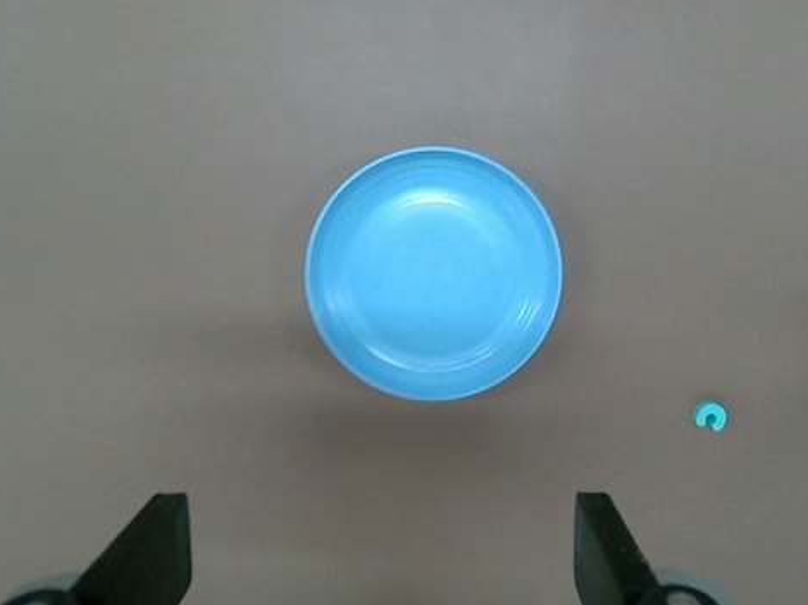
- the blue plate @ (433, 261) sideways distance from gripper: right 1.6 cm
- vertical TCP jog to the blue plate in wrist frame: up 2.5 cm
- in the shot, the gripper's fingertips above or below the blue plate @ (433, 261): below
